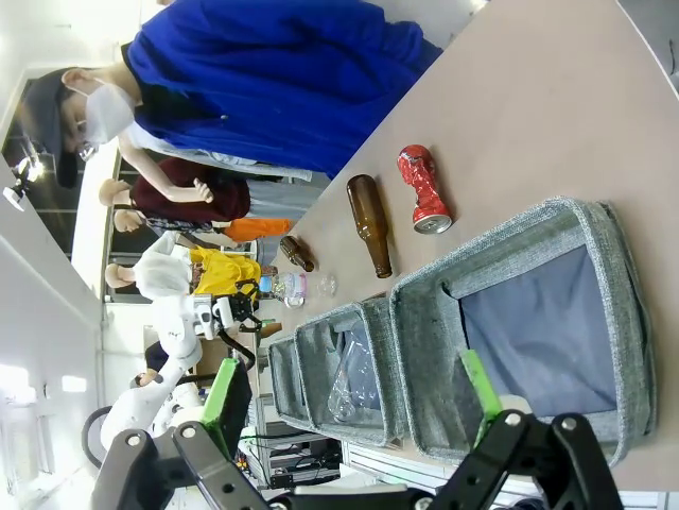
What's the distance to pixel <442, 231> from the camera position? (in meters) Round it.
0.52 meters
Camera-to-basket at <499, 239> range? (in meters) Round it.
0.34 meters
What's the depth to pixel <444, 400>? (in meters) Round it.
0.47 meters
How far does pixel <371, 372> lie from the point of view of this shot? (in meters) Round it.
0.69 meters
Pixel <68, 403> vs pixel <622, 19>, which is nearer the lens?
Pixel <622, 19>
Report the point-to-point distance between the basket at <499, 239> and pixel <68, 403>. (in meters) Round it.
4.09 meters
